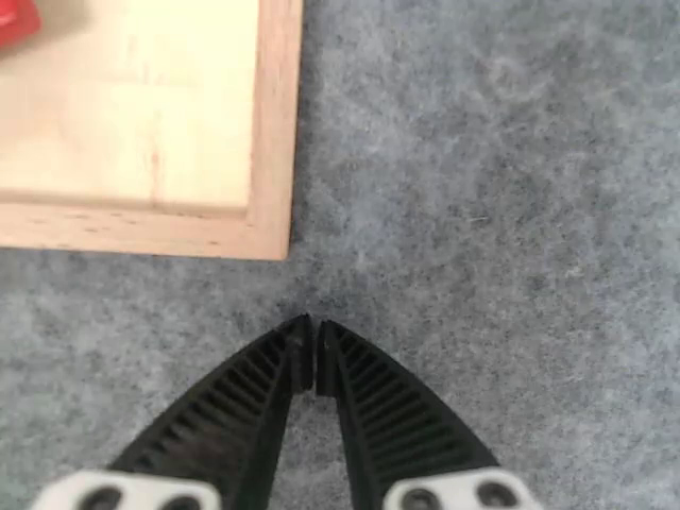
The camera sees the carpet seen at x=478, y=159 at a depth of 123 mm.
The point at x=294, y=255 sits 118 mm from the camera.
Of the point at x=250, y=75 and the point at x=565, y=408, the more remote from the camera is the point at x=565, y=408.
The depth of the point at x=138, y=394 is 117 mm.
